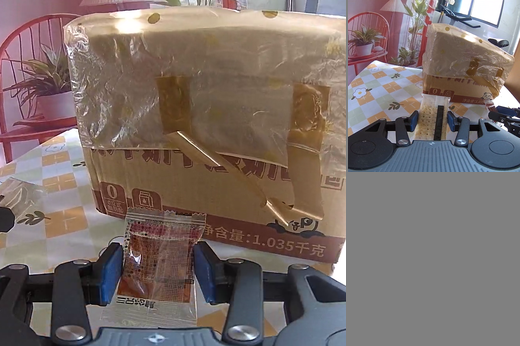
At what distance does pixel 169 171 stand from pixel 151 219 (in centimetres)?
13.0

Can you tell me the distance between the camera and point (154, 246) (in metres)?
0.143

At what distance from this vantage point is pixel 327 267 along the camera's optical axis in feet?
0.821

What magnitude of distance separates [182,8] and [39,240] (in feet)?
0.964

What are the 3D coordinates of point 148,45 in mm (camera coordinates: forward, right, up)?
(225, -19, 104)

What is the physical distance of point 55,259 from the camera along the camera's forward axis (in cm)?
29.3

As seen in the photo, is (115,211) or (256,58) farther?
(115,211)

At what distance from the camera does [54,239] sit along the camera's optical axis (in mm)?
322

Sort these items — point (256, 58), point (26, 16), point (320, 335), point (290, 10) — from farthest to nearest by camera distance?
1. point (290, 10)
2. point (26, 16)
3. point (256, 58)
4. point (320, 335)

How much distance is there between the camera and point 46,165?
1.657ft

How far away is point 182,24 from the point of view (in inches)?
7.89

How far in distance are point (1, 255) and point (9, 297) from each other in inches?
11.16

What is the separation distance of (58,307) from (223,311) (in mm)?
189

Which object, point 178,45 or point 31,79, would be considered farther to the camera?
point 31,79

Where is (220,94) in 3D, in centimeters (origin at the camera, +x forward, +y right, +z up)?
(22.3, 3.8, 6.2)

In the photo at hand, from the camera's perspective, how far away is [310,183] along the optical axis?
0.224 m

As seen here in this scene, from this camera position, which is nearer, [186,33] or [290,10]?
[186,33]

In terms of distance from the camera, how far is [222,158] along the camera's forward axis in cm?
24.9

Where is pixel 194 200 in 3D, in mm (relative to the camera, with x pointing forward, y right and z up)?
(284, 20, -27)

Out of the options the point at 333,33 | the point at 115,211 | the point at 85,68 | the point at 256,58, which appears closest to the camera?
the point at 333,33

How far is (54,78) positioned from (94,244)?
0.676m

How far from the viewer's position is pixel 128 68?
0.245m

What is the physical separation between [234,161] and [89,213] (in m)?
0.209
